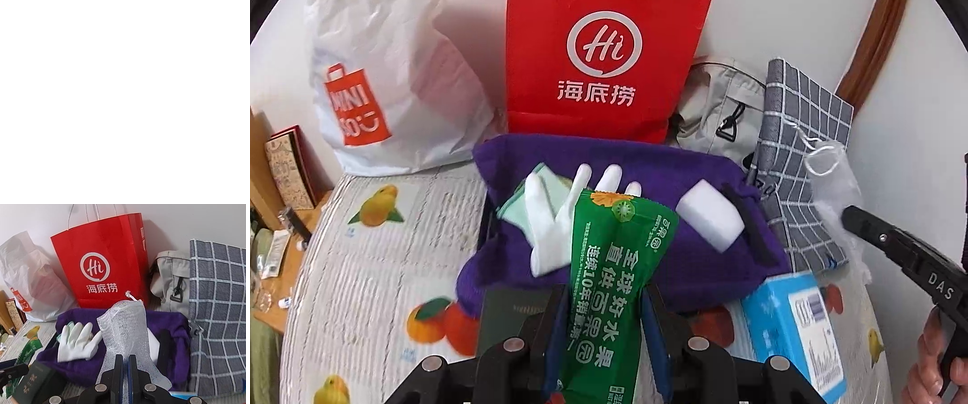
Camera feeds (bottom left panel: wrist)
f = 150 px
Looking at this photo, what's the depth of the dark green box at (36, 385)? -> 21.9 centimetres
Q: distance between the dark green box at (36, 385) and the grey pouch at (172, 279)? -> 39.2 centimetres
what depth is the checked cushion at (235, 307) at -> 24.5 centimetres
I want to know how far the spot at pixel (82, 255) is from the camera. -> 35.8 centimetres
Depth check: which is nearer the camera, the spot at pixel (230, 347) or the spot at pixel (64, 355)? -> the spot at pixel (230, 347)
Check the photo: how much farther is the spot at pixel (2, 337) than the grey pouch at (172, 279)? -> 52.4 centimetres
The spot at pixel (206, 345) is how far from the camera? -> 26.0 centimetres
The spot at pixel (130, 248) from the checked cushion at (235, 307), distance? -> 26.9 centimetres
